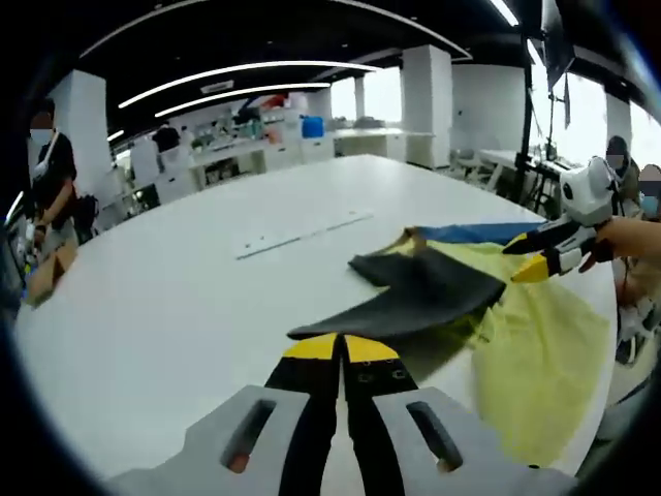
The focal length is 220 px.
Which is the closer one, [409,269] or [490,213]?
[409,269]

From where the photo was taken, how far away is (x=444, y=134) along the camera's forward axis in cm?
344.0

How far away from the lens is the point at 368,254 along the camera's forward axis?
0.343 metres

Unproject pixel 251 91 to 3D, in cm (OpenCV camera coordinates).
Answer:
(-238.8, -412.3, 452.7)

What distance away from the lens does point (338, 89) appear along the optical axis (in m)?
5.209

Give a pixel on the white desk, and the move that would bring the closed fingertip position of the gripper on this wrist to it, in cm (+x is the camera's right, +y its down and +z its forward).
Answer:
(155,300), offset (-31.7, 4.7, 14.6)

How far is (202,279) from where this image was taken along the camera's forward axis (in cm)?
31.1

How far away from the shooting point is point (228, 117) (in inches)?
184.21

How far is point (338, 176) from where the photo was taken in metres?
0.741

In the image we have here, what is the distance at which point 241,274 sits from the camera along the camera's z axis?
0.320 metres

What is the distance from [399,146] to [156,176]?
3.006m

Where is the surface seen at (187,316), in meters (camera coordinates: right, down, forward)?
(-0.216, 0.103, 0.243)

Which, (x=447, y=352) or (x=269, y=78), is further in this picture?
(x=269, y=78)

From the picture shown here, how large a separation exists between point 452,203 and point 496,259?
0.831ft

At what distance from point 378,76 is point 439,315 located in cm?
582.2

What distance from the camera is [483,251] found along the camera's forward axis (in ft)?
1.044

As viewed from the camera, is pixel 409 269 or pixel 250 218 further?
pixel 250 218

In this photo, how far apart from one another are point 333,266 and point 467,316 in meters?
0.203
